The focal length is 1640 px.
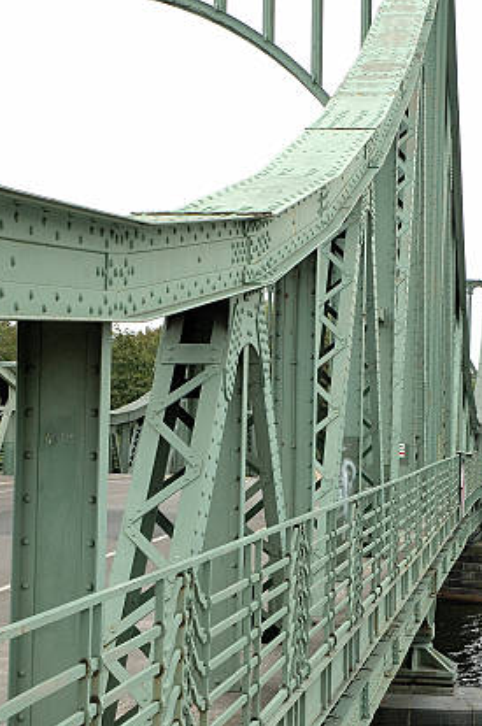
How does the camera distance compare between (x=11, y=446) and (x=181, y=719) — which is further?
(x=11, y=446)

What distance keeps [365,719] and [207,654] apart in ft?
17.7

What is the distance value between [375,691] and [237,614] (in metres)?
5.93

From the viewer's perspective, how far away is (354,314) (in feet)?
36.9

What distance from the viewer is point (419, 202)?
18.5 metres

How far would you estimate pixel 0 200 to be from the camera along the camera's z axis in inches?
161

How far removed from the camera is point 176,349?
6.32m

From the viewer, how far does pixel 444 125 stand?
78.7 feet

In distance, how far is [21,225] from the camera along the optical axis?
14.0ft

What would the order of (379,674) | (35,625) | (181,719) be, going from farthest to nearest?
(379,674) → (181,719) → (35,625)

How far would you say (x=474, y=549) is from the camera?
52082mm

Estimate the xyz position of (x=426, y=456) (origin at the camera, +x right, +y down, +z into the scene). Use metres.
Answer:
(2.40, 1.21, 21.03)

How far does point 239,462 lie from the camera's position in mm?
7084

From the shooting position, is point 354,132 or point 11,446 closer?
point 354,132

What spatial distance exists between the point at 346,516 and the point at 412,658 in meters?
7.30

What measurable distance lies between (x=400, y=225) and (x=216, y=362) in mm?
9647

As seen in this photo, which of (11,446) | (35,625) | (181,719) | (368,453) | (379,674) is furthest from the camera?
(11,446)

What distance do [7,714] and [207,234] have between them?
317 centimetres

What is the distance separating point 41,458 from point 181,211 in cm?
199

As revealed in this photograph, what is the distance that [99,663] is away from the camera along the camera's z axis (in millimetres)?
3995

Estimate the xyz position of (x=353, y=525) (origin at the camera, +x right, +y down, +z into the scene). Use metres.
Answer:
(0.67, 0.97, 9.78)

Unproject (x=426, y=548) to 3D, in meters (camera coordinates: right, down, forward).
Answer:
(1.92, 1.91, 16.81)

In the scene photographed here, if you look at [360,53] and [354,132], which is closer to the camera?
[354,132]
